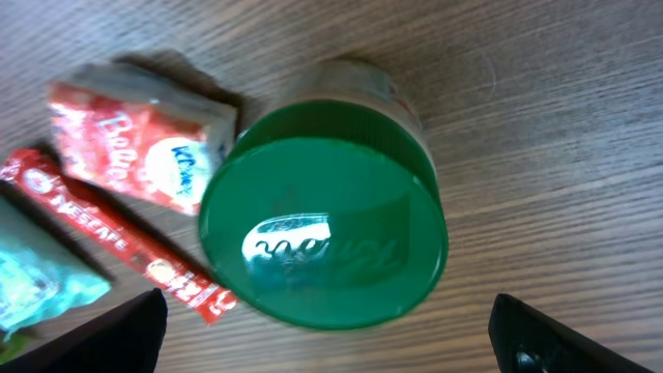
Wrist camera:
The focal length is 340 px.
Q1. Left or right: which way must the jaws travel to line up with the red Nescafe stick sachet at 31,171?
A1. Going by the photo, left.

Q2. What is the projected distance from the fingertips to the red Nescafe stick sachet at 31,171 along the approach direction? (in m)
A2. I'd say 0.098 metres.

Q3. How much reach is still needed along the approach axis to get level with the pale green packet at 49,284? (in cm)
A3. 9.8 centimetres forward.

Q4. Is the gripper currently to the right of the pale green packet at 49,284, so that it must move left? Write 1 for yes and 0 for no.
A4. 1

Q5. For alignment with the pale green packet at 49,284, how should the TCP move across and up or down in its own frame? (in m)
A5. Move the gripper 0.183 metres left and 0.078 metres down.

